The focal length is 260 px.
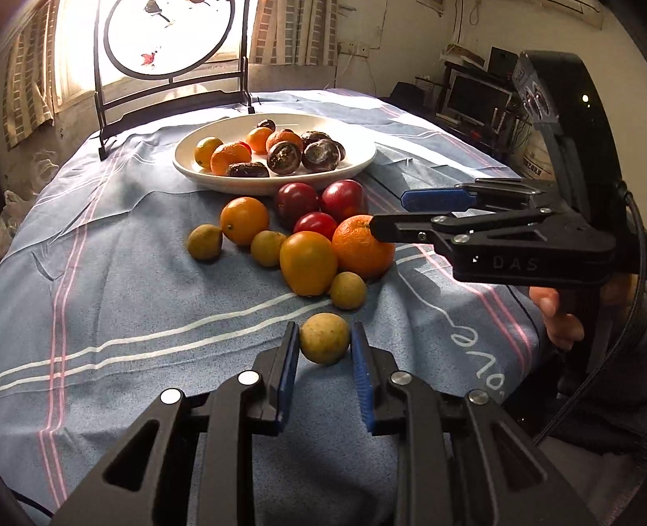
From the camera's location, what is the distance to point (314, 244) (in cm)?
16.0

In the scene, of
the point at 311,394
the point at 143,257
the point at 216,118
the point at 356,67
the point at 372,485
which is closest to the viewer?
the point at 372,485

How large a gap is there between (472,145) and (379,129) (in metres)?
0.77

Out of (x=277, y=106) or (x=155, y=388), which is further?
(x=277, y=106)

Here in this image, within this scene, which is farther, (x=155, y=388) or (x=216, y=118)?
(x=216, y=118)

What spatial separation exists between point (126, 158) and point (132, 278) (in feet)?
0.94

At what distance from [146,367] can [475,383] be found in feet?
0.64

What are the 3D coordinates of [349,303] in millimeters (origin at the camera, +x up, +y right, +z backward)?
(-25, 16, -155)

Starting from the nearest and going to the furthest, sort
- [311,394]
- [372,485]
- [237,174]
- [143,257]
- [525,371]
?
[372,485], [311,394], [525,371], [143,257], [237,174]

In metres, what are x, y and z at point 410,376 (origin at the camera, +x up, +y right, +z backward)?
(-0.037, 0.028, -0.074)

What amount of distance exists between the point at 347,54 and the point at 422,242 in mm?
1506

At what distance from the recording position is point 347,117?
1.739ft

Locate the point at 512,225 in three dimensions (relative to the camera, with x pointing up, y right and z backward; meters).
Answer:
(0.019, 0.095, -0.102)

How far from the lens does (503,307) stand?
15.7 centimetres

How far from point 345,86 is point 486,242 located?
1498 millimetres

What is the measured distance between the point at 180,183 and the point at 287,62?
3.284ft

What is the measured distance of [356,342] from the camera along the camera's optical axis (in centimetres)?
10.2

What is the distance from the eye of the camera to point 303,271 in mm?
155

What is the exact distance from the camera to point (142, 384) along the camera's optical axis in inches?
4.26

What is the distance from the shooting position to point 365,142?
0.32 metres

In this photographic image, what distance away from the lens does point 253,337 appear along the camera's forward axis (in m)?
0.14

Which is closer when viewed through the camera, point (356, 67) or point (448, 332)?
point (448, 332)

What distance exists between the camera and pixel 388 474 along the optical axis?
0.08 metres
